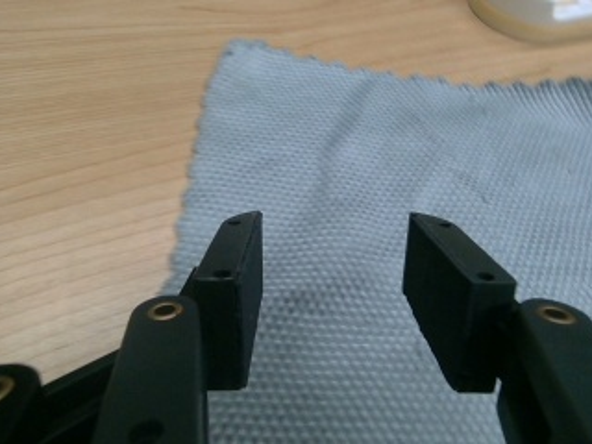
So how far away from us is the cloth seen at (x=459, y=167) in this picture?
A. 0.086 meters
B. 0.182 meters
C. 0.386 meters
B.
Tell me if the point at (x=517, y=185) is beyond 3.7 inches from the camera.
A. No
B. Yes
B.
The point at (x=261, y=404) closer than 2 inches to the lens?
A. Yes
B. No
B.
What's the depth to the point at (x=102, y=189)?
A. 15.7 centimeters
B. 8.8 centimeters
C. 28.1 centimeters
A.
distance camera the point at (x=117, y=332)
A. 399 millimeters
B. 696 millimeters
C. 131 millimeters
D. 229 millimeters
C.
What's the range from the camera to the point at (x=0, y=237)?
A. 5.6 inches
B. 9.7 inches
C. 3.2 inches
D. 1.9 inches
A.
